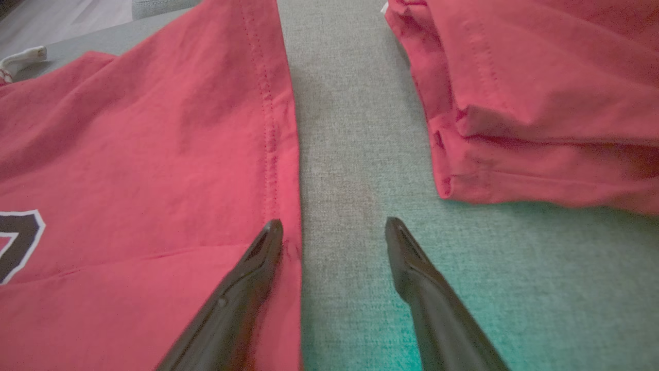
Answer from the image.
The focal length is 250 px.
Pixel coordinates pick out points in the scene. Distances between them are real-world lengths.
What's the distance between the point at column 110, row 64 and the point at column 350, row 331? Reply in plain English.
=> It comes to 20.1 centimeters.
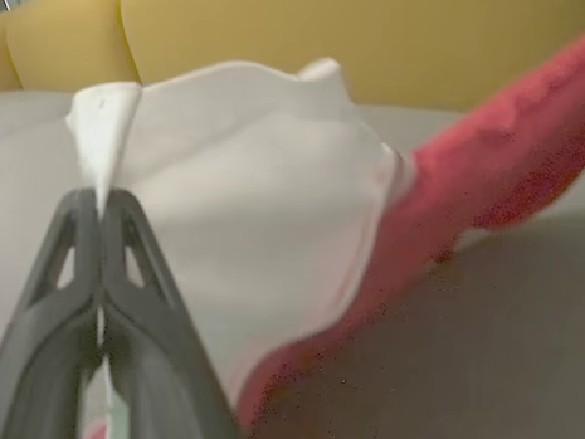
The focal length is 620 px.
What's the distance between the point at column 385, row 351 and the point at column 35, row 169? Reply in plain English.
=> It comes to 79.1 centimeters.
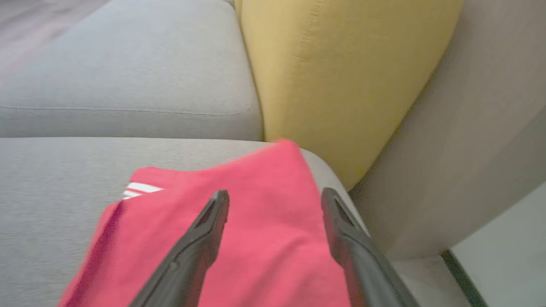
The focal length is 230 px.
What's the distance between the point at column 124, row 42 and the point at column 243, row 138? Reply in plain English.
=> It comes to 43.0 centimeters.
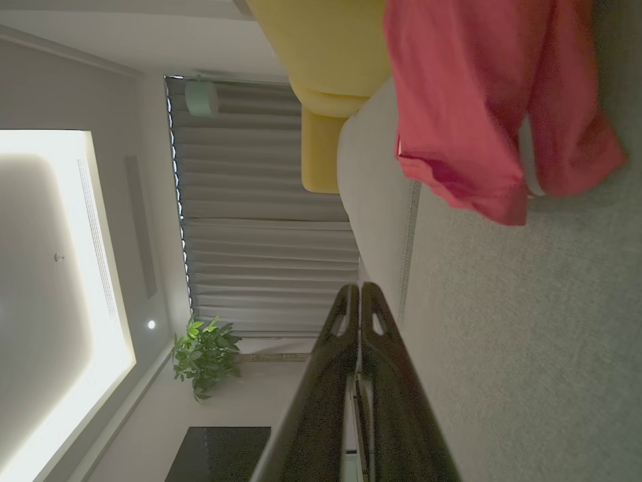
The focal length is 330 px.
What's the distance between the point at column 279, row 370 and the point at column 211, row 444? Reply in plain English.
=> It comes to 109.6 centimeters.
